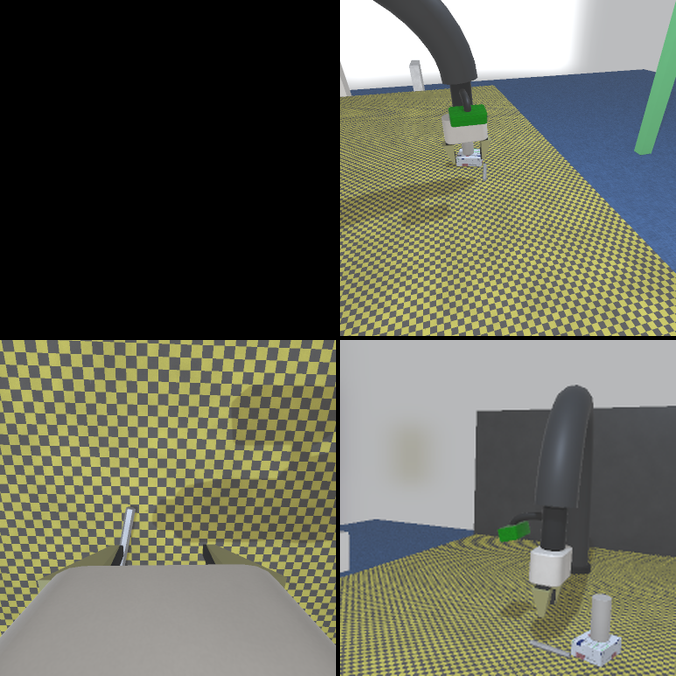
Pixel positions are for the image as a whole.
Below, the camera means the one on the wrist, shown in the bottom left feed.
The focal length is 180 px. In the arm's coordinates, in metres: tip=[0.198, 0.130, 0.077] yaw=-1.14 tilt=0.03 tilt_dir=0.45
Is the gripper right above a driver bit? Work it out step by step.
Driver bit: pixel (127, 531)
Spot straight below the gripper: (163, 524)
Offset right in the picture ≈ -0.036 m
Offset up in the picture ≈ -0.003 m
Picture right, in the arm's axes = (cos(yaw), sin(yaw)) = (cos(-1.14), sin(-1.14)) = (0.418, -0.909)
Picture up, in the arm's axes = (-sin(yaw), cos(yaw)) = (0.909, 0.418)
Move = offset right × picture right + offset up × picture up = -0.036 × (0.418, -0.909) + (-0.003) × (0.909, 0.418) = (-0.018, 0.031) m
Goal = tip + move = (0.198, 0.130) + (-0.018, 0.031) = (0.180, 0.161) m
Distance to move = √((-0.018)² + 0.031²) = 0.036 m
Lined up (within 0.02 m)? 0.036 ≥ 0.02, so no
